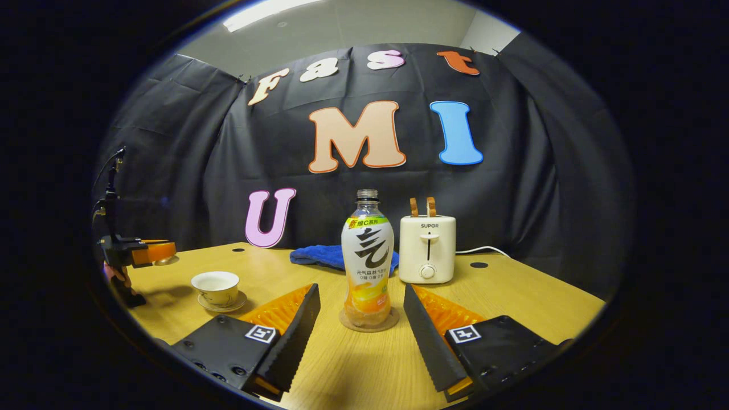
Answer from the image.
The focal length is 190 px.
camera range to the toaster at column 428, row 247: 36 cm
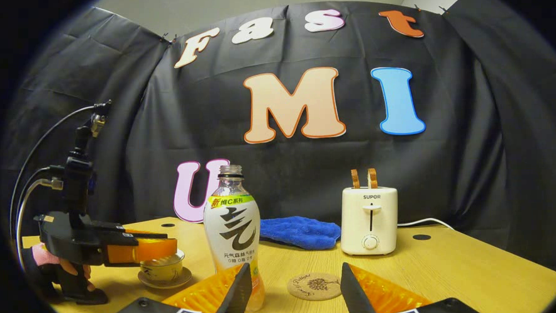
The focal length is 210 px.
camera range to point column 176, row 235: 55 cm
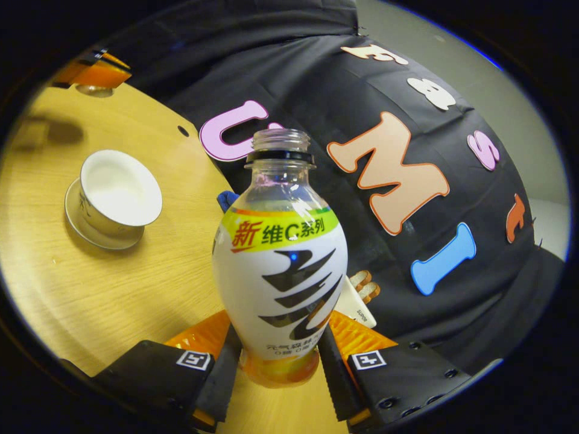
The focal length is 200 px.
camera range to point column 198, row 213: 38 cm
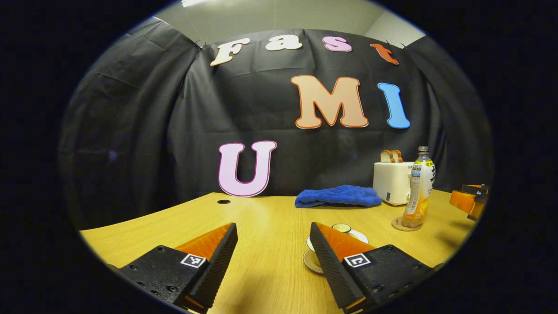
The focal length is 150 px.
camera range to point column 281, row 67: 68 cm
